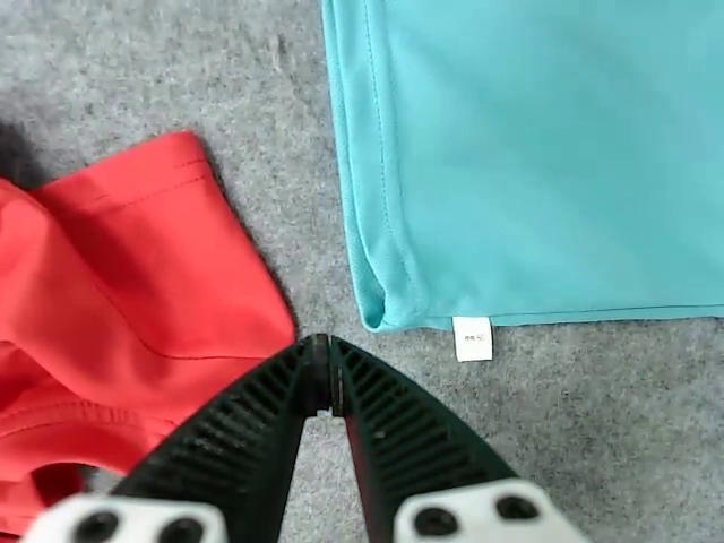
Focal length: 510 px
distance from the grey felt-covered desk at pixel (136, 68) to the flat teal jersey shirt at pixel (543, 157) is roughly 0.159 meters
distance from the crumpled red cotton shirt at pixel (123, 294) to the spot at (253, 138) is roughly 0.080 meters
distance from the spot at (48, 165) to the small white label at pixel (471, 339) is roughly 0.182 meters
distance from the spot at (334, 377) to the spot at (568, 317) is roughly 0.133 meters
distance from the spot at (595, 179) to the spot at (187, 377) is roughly 0.172 meters
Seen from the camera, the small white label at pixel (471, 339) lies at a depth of 0.211 meters.
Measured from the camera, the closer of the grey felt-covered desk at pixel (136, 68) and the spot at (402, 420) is the spot at (402, 420).
